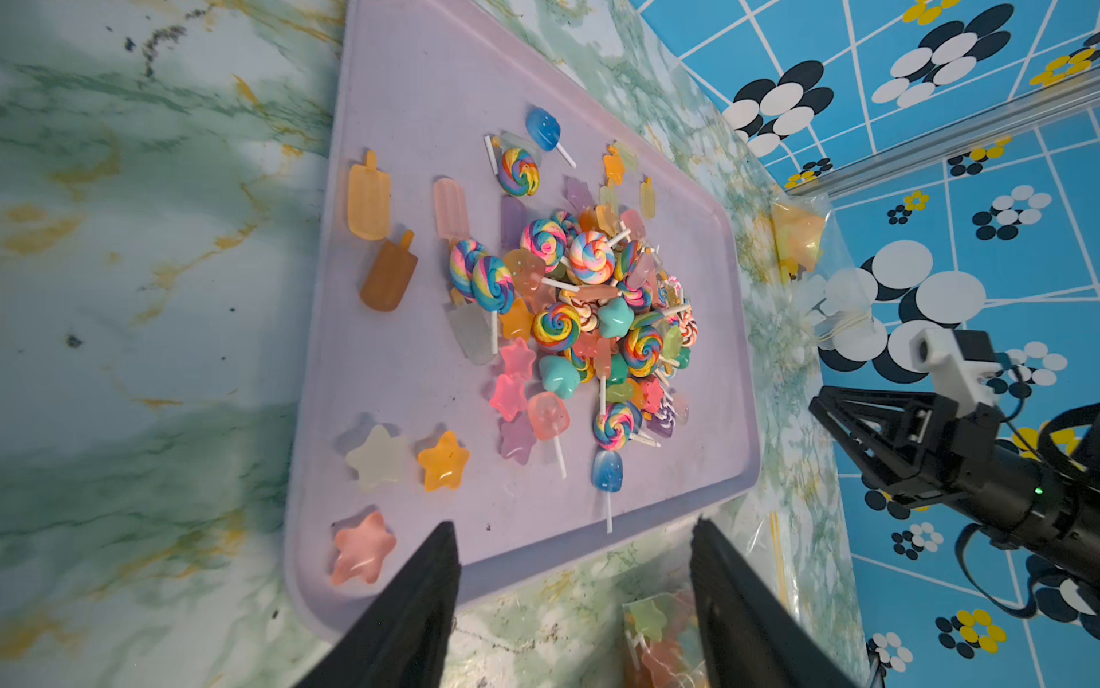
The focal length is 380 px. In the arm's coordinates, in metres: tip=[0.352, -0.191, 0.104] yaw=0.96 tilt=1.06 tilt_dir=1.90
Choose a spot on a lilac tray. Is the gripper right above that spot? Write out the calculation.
Lilac tray: pixel (441, 79)
Going straight down, the gripper lands at: (568, 541)
Offset right in the picture ≈ -0.011 m
Offset up in the picture ≈ 0.192 m
Picture right, in the arm's axes = (cos(yaw), sin(yaw)) = (cos(0.96), sin(0.96)) = (0.574, 0.819)
Picture up, in the arm's axes = (-sin(yaw), cos(yaw)) = (-0.819, 0.574)
Move = offset right * picture right + offset up * picture up = -0.011 * (0.574, 0.819) + 0.192 * (-0.819, 0.574) = (-0.164, 0.101) m
New position = tip + move = (0.352, -0.191) + (-0.164, 0.101) = (0.188, -0.090) m
Length of the move = sqrt((-0.164)^2 + 0.101^2) = 0.193 m
Lined up (within 0.02 m)? 0.193 >= 0.02, so no
